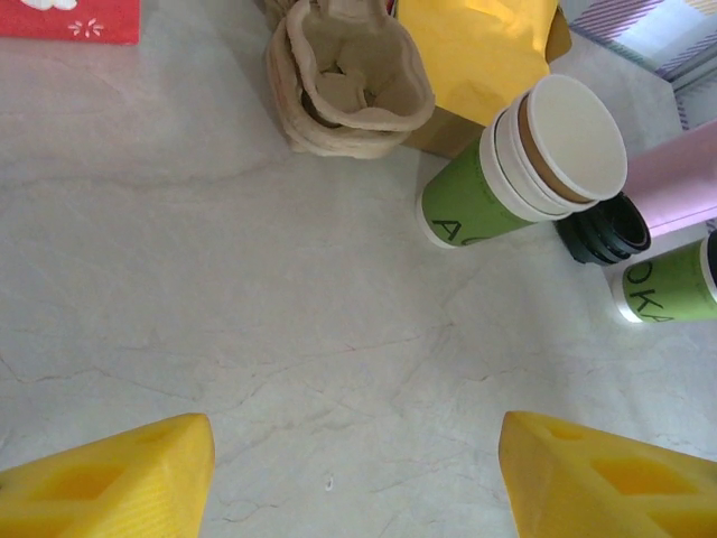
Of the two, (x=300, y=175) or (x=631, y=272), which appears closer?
(x=300, y=175)

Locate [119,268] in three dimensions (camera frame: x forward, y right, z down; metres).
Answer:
(0.269, -0.143, -0.001)

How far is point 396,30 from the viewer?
327mm

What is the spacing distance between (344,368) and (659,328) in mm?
412

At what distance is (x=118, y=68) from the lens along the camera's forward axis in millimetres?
301

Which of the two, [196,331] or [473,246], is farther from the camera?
[473,246]

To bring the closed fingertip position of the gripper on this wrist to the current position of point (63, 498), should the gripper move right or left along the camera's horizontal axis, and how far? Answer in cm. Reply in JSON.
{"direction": "left", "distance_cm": 4.6}

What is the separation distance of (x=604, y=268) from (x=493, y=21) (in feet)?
0.958

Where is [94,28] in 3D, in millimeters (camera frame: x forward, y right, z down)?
(280, -166, -156)

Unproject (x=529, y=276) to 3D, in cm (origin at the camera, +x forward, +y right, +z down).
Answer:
(43.2, 17.4, 0.6)

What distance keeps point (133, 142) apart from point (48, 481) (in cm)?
27.4

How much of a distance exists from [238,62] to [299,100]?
0.093 m

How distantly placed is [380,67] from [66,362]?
11.45 inches

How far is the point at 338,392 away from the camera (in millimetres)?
312

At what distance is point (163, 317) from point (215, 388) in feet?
0.181

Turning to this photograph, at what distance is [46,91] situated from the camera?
0.908ft

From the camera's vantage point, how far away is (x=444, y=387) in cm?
35.4

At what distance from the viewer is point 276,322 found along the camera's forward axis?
1.001 feet

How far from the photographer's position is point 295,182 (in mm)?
341

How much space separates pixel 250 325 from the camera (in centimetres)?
29.6

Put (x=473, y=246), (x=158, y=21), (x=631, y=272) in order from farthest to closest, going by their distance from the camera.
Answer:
(x=631, y=272)
(x=473, y=246)
(x=158, y=21)

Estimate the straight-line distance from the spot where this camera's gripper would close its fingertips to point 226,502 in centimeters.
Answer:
21.3

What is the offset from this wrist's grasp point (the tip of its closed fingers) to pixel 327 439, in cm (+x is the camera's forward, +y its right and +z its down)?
(20.7, -1.7, 8.0)

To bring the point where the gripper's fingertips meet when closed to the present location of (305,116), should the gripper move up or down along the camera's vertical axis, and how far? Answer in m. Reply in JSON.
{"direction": "up", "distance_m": 0.137}

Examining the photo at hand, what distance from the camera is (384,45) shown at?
1.086 feet

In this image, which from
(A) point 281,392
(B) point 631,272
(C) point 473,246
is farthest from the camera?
(B) point 631,272

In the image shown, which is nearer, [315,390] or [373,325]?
[315,390]
